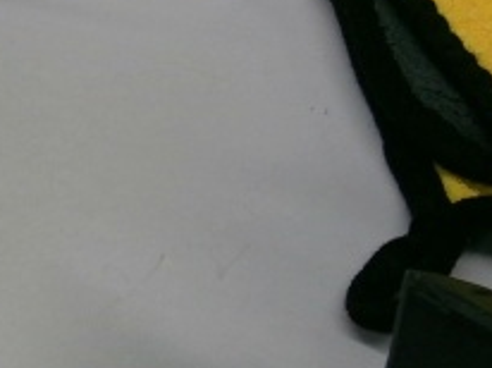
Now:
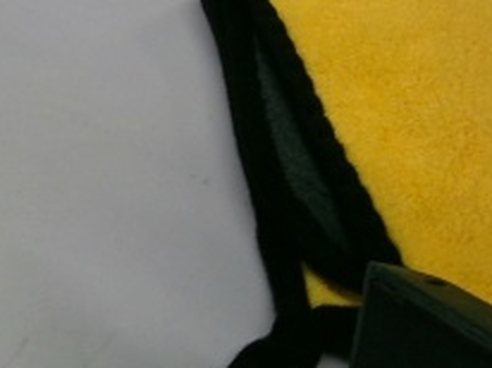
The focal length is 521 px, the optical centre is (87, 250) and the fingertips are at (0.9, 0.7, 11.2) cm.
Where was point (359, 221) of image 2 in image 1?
out of view
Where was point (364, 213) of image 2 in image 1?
out of view
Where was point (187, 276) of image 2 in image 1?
[315, 191]
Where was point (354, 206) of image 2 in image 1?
[491, 104]
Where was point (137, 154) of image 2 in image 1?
[254, 95]
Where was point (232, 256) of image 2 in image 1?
[360, 170]
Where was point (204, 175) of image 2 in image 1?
[323, 106]
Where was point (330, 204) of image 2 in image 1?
[464, 108]
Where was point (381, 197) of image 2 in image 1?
out of view
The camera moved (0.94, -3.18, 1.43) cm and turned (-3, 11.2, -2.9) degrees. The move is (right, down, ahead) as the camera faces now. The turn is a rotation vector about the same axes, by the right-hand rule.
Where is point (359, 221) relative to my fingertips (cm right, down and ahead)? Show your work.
Same point in image 1: out of view, so can't triangulate
Depth by eye ≈ 15.1 cm
Right of the camera = (x - centre x) × depth / focal length = (359 - 87) × 15.1 / 521 = 7.9 cm
Down from the camera = (y - centre y) × depth / focal length = (221 - 250) × 15.1 / 521 = -0.8 cm
Offset = (right, down, depth) - fingertips = (7.9, -0.8, 15.1) - (0.9, 0.7, 11.2) = (7.0, -1.5, 3.9) cm
Between the fingers? no
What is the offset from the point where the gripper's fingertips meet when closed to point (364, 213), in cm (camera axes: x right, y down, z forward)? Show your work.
Same point in image 1: out of view, so can't triangulate
Depth by eye ≈ 15.2 cm
Right of the camera = (x - centre x) × depth / focal length = (364 - 87) × 15.2 / 521 = 8.1 cm
Down from the camera = (y - centre y) × depth / focal length = (213 - 250) × 15.2 / 521 = -1.1 cm
Offset = (right, down, depth) - fingertips = (8.1, -1.1, 15.2) - (0.9, 0.7, 11.2) = (7.2, -1.8, 4.0) cm
Between the fingers? no
